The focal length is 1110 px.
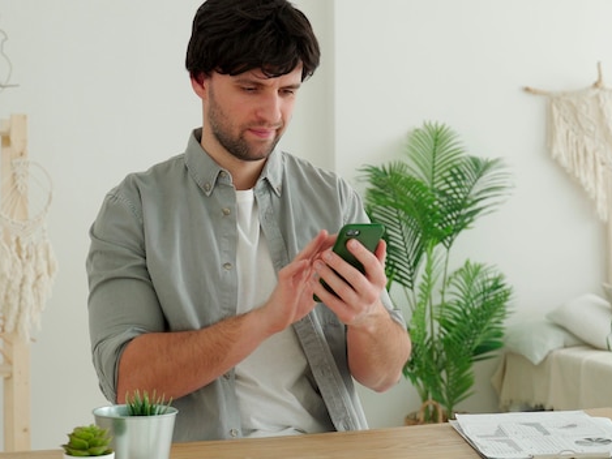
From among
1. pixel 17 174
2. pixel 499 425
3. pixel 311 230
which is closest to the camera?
pixel 499 425

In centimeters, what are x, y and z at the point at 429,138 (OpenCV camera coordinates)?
(53, -39, 474)

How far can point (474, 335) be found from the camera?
14.9 ft

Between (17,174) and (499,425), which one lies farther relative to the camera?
(17,174)

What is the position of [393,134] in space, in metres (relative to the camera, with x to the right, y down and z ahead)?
(0.38, -0.41, 4.77)

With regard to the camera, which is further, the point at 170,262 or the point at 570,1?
the point at 570,1

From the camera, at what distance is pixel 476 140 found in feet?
16.0

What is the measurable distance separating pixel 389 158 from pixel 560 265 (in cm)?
98

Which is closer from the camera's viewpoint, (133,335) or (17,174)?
(133,335)

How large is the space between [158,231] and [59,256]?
96.3 inches

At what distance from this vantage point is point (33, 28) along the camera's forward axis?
4.31 meters

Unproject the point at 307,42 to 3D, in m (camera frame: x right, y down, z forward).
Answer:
(0.00, -0.33, 1.95)

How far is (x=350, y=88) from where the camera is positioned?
4694 mm

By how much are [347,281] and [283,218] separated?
1.27 ft

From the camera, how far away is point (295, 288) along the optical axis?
5.69 feet

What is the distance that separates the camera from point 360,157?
472 centimetres

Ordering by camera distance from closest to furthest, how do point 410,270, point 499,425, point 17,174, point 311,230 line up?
point 499,425 → point 311,230 → point 17,174 → point 410,270

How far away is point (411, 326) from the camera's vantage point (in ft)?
14.8

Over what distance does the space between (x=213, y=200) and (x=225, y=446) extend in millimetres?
549

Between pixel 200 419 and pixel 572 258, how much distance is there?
3489 millimetres

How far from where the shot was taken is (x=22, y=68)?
4304 millimetres

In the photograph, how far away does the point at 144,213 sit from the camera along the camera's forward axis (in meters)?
2.01

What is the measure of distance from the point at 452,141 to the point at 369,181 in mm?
477
